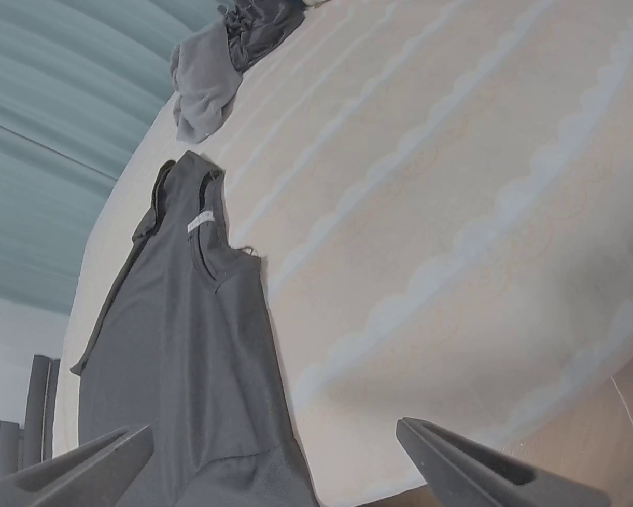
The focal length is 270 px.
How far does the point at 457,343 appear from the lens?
11.0 cm

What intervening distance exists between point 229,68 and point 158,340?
18.12 inches

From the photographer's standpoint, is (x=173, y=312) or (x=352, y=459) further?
(x=173, y=312)

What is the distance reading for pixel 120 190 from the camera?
93.3cm

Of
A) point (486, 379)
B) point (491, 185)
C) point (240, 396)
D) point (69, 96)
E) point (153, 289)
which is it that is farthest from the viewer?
point (69, 96)

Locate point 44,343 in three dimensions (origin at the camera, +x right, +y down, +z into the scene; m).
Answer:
(-2.395, 0.733, 1.539)

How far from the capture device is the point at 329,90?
244mm

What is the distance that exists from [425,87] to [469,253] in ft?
0.422

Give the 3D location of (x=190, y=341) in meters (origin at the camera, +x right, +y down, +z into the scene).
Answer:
(-0.111, 0.077, 0.212)

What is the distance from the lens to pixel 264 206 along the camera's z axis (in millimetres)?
234

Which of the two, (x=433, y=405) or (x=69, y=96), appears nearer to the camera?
(x=433, y=405)

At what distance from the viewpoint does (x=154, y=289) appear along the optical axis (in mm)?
311

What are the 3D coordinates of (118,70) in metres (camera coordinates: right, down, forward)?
(-0.965, -1.006, 1.033)

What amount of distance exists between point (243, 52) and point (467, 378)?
547mm

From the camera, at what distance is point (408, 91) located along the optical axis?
0.603 ft

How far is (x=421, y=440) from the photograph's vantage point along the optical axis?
7.0cm

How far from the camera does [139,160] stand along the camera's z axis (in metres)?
0.863

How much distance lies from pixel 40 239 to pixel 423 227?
2336 millimetres

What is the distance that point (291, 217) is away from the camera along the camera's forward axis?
20.6 centimetres

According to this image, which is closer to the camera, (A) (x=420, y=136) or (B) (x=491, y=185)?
(B) (x=491, y=185)

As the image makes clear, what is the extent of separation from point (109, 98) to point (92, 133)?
0.232 meters

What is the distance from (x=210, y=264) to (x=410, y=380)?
189mm

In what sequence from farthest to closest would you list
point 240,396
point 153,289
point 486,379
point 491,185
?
point 153,289, point 240,396, point 491,185, point 486,379
